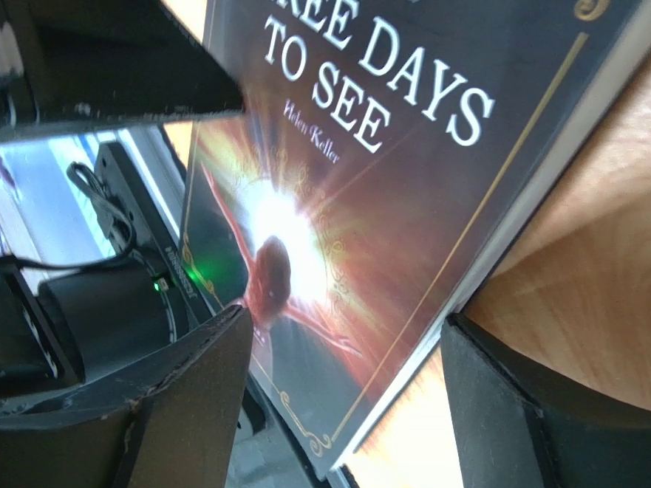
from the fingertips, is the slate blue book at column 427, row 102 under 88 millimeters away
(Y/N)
Y

